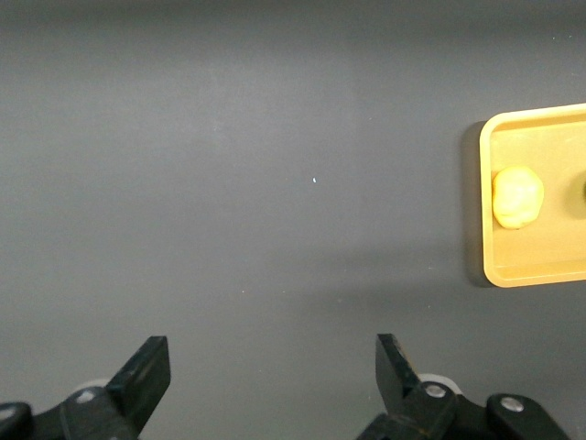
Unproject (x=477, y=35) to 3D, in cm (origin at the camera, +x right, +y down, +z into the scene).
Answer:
(26.7, -27.7, 51.7)

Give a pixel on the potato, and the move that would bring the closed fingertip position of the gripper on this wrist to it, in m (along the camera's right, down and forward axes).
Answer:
(516, 196), offset (0.328, -0.101, 0.341)

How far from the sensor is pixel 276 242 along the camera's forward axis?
1.875ft

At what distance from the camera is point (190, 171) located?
55.7cm

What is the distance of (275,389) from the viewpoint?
0.611 metres

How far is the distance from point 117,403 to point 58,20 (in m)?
0.628

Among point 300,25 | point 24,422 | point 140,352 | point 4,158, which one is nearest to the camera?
point 24,422

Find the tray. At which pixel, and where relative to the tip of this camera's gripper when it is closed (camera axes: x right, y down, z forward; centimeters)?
[540, 270], offset (39.6, 1.2, 39.0)

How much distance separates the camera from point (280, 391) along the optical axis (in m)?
0.612

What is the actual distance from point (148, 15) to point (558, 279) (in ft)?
2.433

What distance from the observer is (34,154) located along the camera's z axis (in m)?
0.559

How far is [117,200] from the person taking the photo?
1.859 feet

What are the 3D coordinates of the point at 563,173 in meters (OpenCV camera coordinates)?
(0.413, -0.077, 0.542)

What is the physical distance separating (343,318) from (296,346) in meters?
0.094

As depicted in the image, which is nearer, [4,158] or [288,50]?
[288,50]

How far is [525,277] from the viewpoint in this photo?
1.792 feet

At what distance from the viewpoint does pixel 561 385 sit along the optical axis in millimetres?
597

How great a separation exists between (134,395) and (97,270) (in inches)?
21.37
